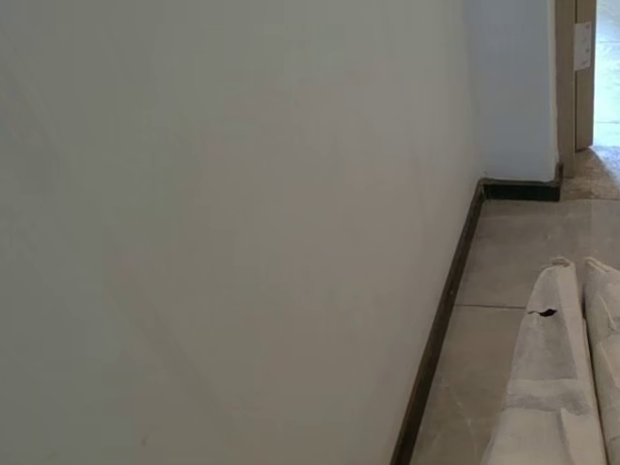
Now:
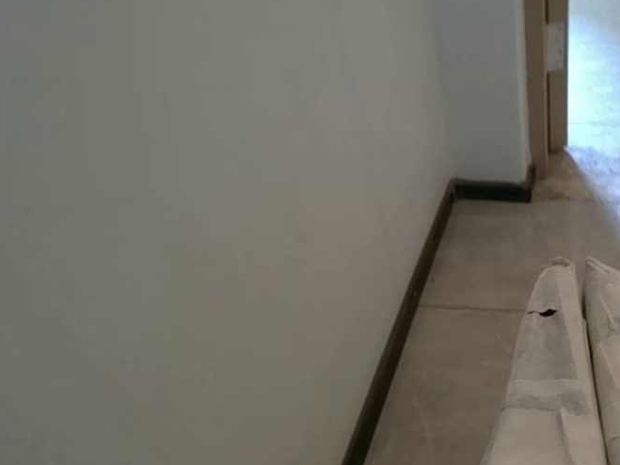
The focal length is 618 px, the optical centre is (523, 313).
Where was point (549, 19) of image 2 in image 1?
[578, 18]
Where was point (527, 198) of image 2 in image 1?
[556, 197]
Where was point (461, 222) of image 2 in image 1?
[491, 222]
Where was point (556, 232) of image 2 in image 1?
[587, 231]
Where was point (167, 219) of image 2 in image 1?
[247, 217]
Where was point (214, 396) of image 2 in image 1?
[286, 394]
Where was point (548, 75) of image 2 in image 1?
[575, 74]
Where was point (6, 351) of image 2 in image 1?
[116, 347]
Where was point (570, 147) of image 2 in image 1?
[595, 146]
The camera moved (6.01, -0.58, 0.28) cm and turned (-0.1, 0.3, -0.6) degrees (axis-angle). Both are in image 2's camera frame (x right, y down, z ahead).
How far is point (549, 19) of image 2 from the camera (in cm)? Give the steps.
In image 1: (578, 18)
Lens distortion: small
With the camera's turn undone = (578, 18) rotated by (0.1, -0.3, 0.6) degrees = (578, 17)
Shift in x = 578 - 549 = 29 px
Pixels from centre = 578 - 523 = 55 px
Depth = (focal length * move right - pixels from centre * move ahead) / shift = (618 * 6.01 - 55 * 0.28) / 29 = (3714.18 - 15.4) / 29 = 3698.78 / 29 = 127.5 cm
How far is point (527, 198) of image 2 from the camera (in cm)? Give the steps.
In image 1: (556, 197)
Lens distortion: small
With the camera's turn undone = (556, 197) rotated by (0.1, -0.3, 0.6) degrees = (554, 196)
Shift in x = 554 - 527 = 27 px
Pixels from centre = 554 - 523 = 31 px
Depth = (focal length * move right - pixels from centre * move ahead) / shift = (618 * 6.01 - 31 * 0.28) / 27 = (3714.18 - 8.68) / 27 = 3705.5 / 27 = 137.2 cm
